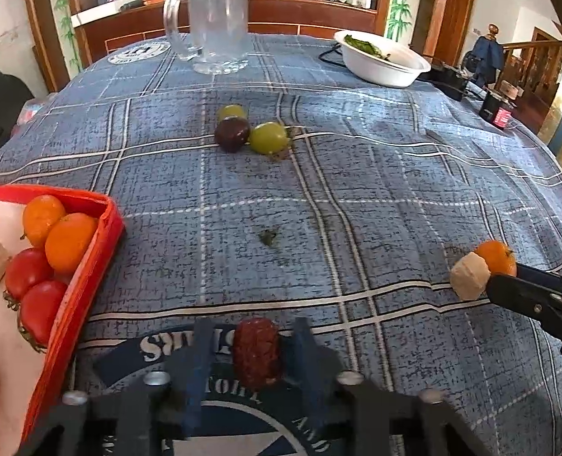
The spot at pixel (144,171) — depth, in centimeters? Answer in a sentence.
That's 19.0 cm.
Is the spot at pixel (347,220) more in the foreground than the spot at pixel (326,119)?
Yes
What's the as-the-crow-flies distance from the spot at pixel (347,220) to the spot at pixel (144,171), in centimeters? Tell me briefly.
Somewhere around 15.0 cm.
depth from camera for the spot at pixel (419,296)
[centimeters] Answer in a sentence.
The camera is 14.2 cm from the spot at pixel (419,296).
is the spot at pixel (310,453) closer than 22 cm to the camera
Yes
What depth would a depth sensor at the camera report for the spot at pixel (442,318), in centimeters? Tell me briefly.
Maybe 13.4 cm.
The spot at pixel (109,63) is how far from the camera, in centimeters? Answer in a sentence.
It's 36.7 cm away.
